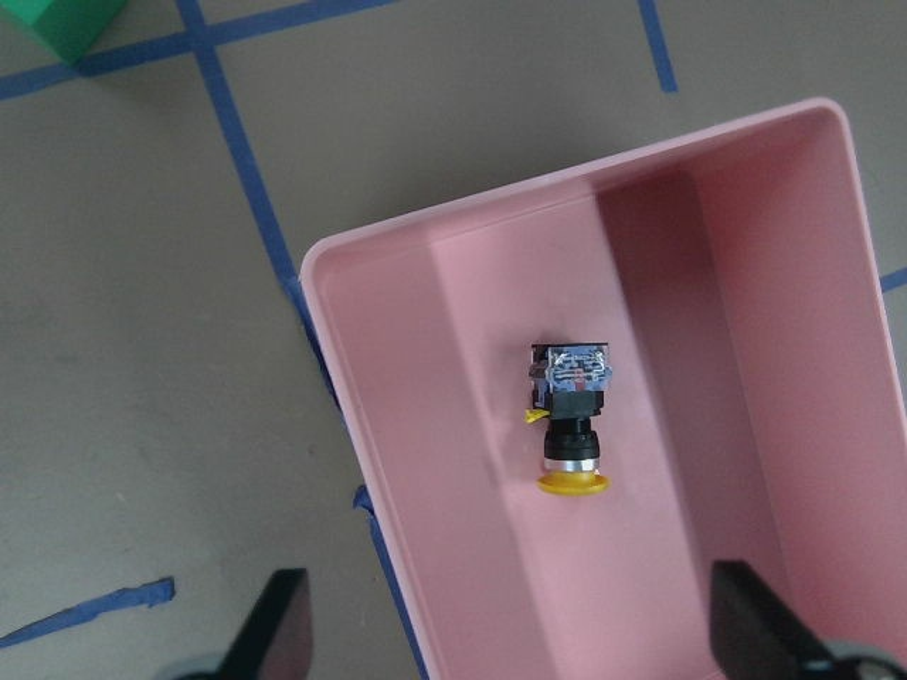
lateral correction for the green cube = left: 17.5 centimetres
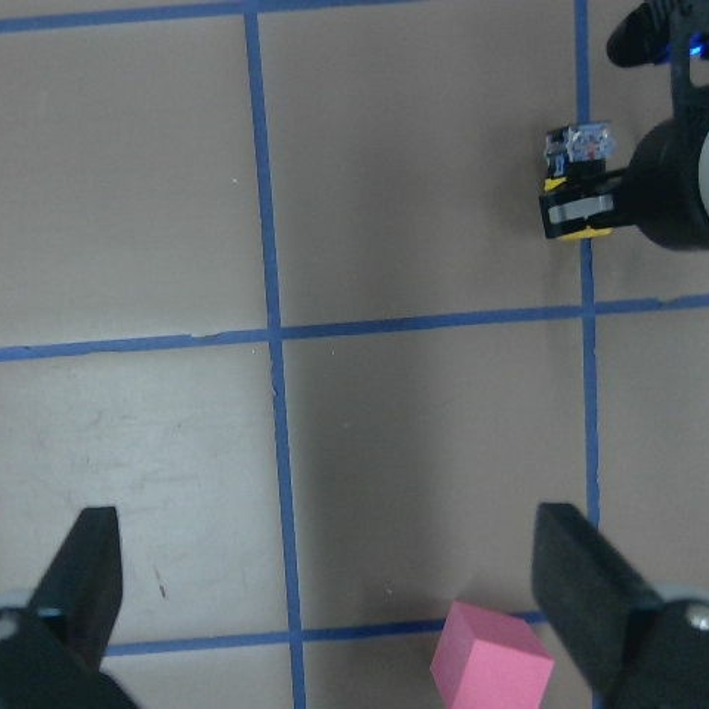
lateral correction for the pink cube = right: 13.4 centimetres
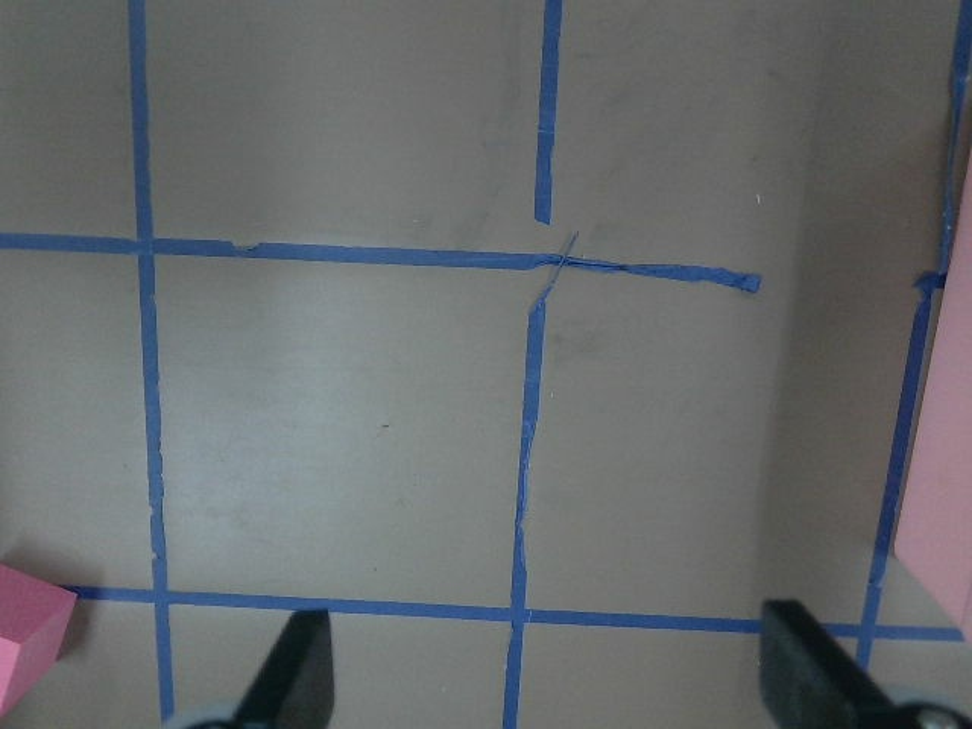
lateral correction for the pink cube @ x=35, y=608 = left: 30.4 centimetres
